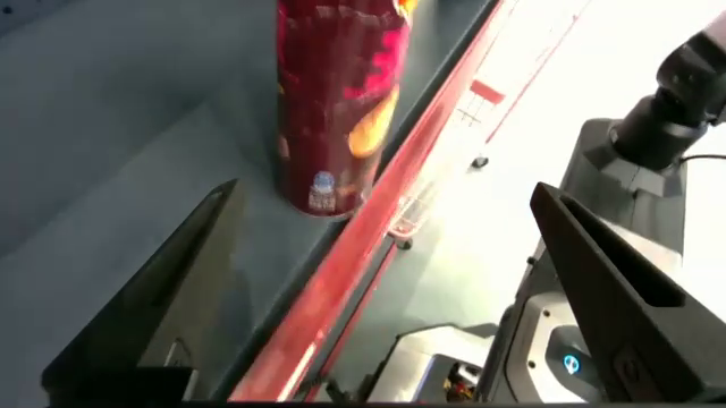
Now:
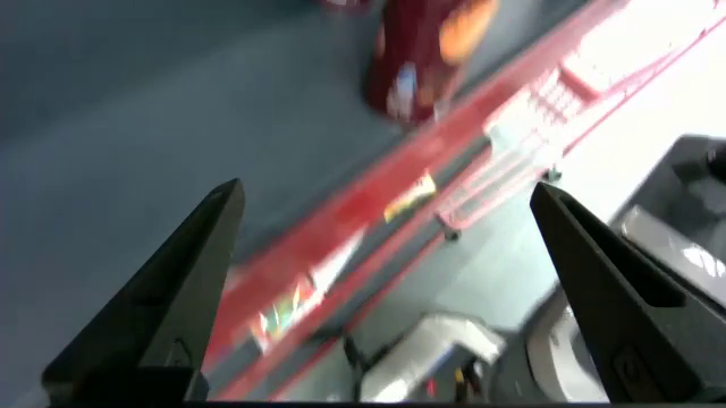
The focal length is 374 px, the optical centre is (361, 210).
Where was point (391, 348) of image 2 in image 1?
[377, 377]
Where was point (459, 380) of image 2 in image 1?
[447, 387]
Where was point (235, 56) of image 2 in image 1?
[127, 187]
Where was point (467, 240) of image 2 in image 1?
[420, 246]
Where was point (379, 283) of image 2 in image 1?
[347, 315]
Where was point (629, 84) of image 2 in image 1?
[526, 73]
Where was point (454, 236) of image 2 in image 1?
[406, 244]
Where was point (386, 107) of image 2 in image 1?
[311, 209]
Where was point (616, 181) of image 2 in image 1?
[536, 153]
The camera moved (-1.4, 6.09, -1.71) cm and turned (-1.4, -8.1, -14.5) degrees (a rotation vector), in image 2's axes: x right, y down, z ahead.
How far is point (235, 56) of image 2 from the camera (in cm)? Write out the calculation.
Same point in image 1: (127, 187)
Lens distortion: small
With the camera's turn undone = (127, 187) rotated by (1.4, 8.1, 14.5) degrees = (207, 132)
Disparity in y = 132 - 56 = 76 px
Pixels from centre = 132 - 210 = -78 px
Depth = (focal length * move down - pixels from centre * move ahead) / disparity = (374 * 6.09 - (-78) * (-1.71)) / 76 = (2277.66 - 133.38) / 76 = 2144.28 / 76 = 28.2 cm
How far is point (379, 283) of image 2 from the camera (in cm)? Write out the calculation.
Same point in image 1: (347, 315)
Lens distortion: small
With the camera's turn undone = (347, 315) rotated by (1.4, 8.1, 14.5) degrees = (375, 305)
Disparity in y = 305 - 283 = 22 px
Pixels from centre = 305 - 210 = 95 px
Depth = (focal length * move down - pixels from centre * move ahead) / disparity = (374 * 6.09 - 95 * (-1.71)) / 22 = (2277.66 - (-162.45)) / 22 = 2440.11 / 22 = 110.9 cm
